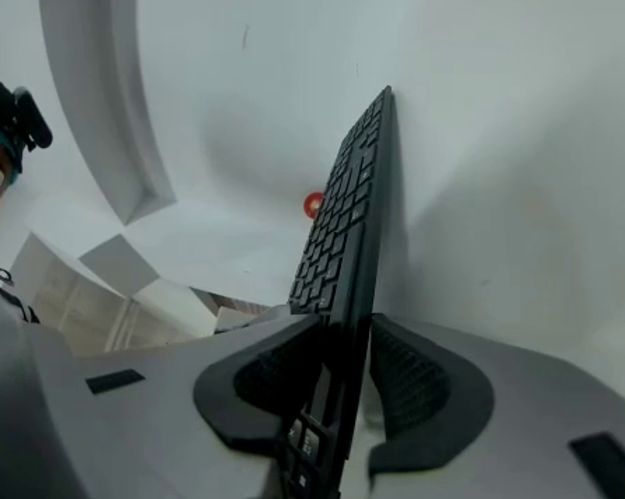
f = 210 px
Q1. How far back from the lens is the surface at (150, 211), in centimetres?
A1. 74.4 centimetres

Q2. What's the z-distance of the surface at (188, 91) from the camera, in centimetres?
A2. 40.6 centimetres

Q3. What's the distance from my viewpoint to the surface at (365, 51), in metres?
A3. 0.290 metres

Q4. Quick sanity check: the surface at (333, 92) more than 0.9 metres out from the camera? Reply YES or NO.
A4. NO

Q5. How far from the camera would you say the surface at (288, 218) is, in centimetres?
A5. 76.3 centimetres

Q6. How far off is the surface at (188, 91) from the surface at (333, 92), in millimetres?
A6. 367 millimetres

